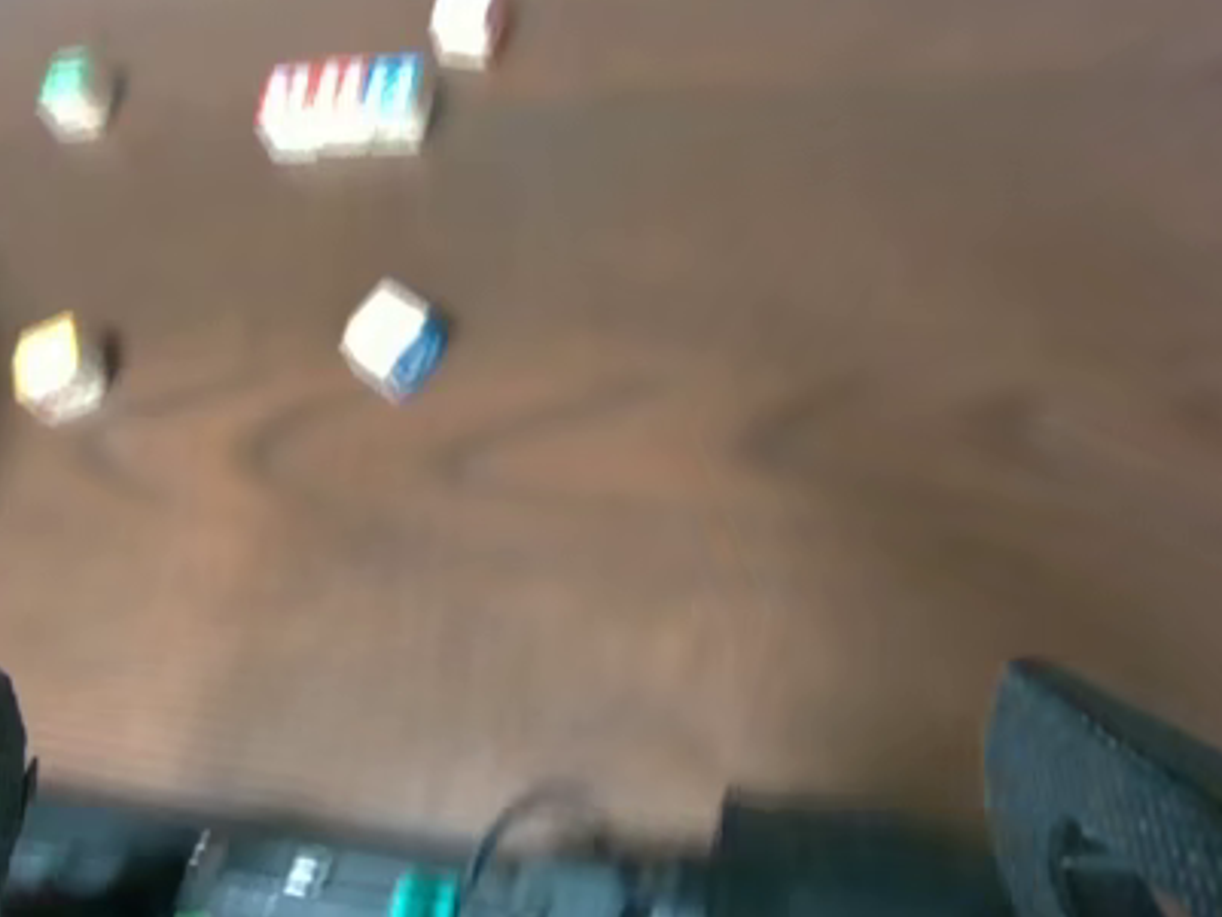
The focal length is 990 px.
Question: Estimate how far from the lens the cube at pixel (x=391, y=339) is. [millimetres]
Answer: 456 mm

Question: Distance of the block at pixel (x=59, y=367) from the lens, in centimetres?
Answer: 49.1 cm

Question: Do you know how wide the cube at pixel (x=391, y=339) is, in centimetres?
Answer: 4.4 cm

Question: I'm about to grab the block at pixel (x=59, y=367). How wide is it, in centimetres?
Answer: 4.4 cm

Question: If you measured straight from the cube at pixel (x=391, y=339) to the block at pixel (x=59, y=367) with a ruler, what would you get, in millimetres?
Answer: 173 mm

